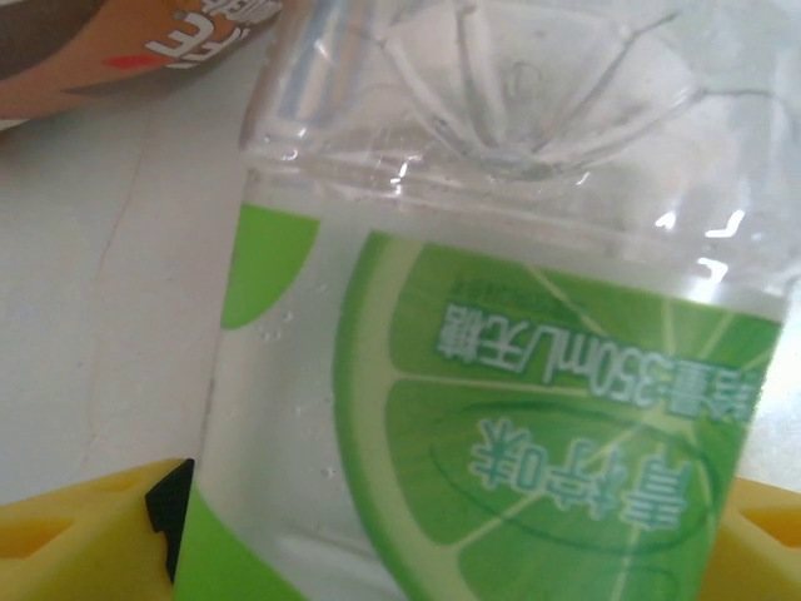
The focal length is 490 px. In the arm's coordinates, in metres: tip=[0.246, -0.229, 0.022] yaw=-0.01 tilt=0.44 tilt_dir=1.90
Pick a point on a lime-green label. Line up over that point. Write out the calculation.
Lime-green label: at (526, 415)
Where the gripper would land: (409, 483)
Offset right in the image ~ 0.019 m
Offset up in the image ~ 0.024 m
Image right, in the arm's axes = (cos(yaw), sin(yaw)) = (cos(-0.01), sin(-0.01)) = (1.000, -0.010)
Image up, in the arm's axes = (-sin(yaw), cos(yaw)) = (0.010, 1.000)
Move = offset right * image right + offset up * image up = 0.019 * (1.000, -0.010) + 0.024 * (0.010, 1.000) = (0.019, 0.024) m
Target = tip + move = (0.246, -0.229) + (0.019, 0.024) = (0.265, -0.205) m
Length of the move = sqrt(0.019**2 + 0.024**2) = 0.031 m
Lined up before moving (within 0.02 m)? 0.031 >= 0.02, so no
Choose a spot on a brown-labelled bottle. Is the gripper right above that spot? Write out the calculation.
Brown-labelled bottle: at (114, 51)
Where the gripper would land: (409, 483)
Offset right in the image ~ -0.041 m
Offset up in the image ~ 0.074 m
Image right, in the arm's axes = (cos(yaw), sin(yaw)) = (cos(-0.01), sin(-0.01)) = (1.000, -0.010)
Image up, in the arm's axes = (-sin(yaw), cos(yaw)) = (0.010, 1.000)
Move = offset right * image right + offset up * image up = -0.041 * (1.000, -0.010) + 0.074 * (0.010, 1.000) = (-0.040, 0.074) m
Target = tip + move = (0.246, -0.229) + (-0.040, 0.074) = (0.206, -0.155) m
Length of the move = sqrt((-0.040)**2 + 0.074**2) = 0.084 m
Lined up (within 0.02 m)? 0.084 >= 0.02, so no
